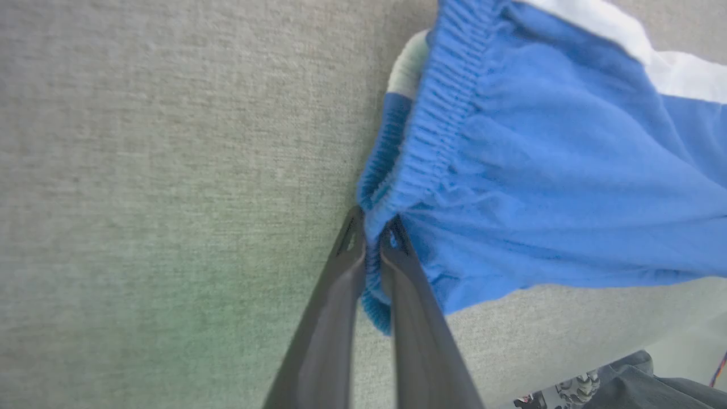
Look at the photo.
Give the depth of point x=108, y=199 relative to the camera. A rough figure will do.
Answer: About 8 cm from the camera.
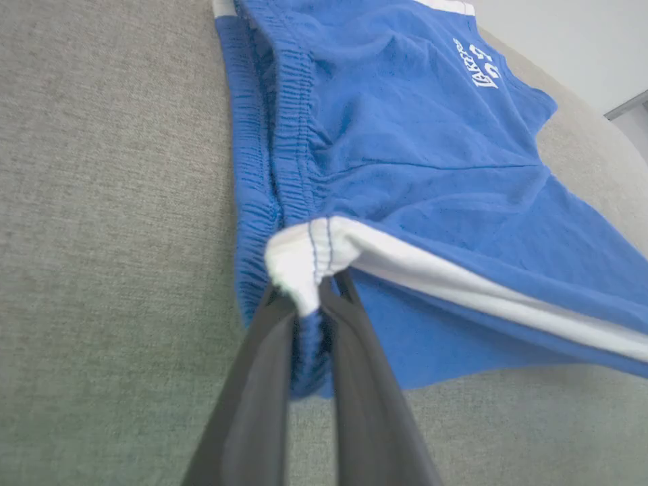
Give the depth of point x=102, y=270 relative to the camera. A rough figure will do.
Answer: About 11 cm from the camera.
